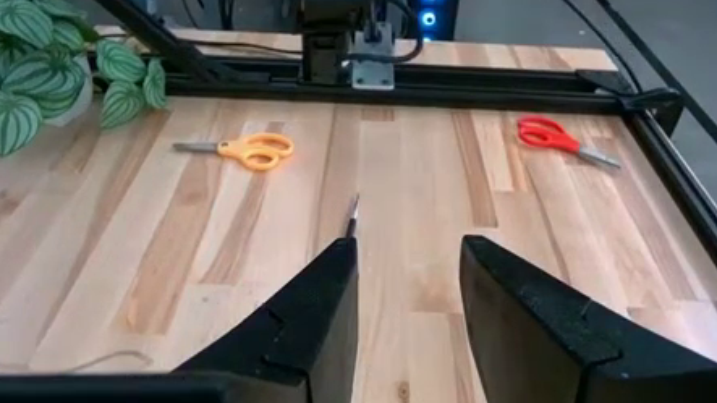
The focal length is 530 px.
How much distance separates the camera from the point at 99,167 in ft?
1.763

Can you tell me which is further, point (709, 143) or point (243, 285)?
point (709, 143)

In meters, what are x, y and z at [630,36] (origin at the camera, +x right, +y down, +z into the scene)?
(1.550, -0.941, 2.924)

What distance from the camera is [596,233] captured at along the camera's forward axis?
481 millimetres

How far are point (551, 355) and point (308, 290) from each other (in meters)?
0.036

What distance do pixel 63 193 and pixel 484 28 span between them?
9.278 feet

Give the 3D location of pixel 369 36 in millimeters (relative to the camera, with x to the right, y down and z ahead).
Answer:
(15, -218, 690)

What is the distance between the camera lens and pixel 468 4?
10.604 feet

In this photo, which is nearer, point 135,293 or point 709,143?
point 135,293

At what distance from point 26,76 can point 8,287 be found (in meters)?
0.210

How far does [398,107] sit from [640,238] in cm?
30.0

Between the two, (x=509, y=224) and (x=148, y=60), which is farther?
(x=148, y=60)

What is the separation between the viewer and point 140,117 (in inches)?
23.82

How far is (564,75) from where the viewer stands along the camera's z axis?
680mm

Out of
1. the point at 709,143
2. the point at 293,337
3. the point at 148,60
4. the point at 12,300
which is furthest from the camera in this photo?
the point at 709,143

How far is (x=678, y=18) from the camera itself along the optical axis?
10.453ft

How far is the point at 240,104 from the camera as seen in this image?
632 mm

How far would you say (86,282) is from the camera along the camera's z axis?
428 mm

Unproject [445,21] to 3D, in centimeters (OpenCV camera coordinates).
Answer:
(38.8, -79.6, 229.9)

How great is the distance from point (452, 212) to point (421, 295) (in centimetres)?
10.5

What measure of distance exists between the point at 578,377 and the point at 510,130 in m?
0.572

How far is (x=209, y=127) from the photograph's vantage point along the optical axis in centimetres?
59.4

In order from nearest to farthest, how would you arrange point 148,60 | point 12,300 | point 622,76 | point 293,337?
point 293,337 → point 12,300 → point 148,60 → point 622,76
